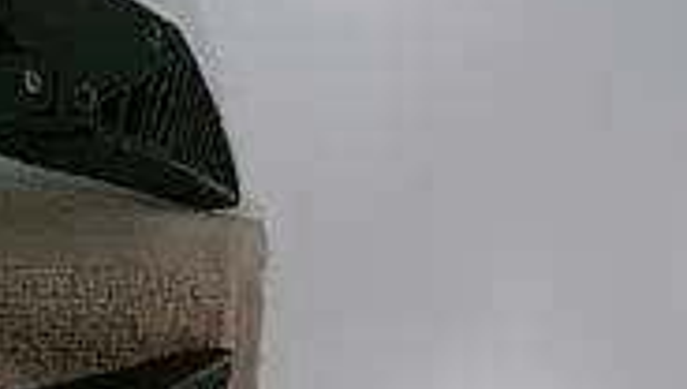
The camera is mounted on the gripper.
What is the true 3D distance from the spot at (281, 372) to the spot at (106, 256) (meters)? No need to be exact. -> 0.06 m
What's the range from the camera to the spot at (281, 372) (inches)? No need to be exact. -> 9 in
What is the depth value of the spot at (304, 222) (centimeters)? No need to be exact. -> 23 cm
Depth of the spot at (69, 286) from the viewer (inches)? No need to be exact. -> 8 in
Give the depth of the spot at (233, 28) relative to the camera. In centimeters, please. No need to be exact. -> 22 cm
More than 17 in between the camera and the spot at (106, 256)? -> no
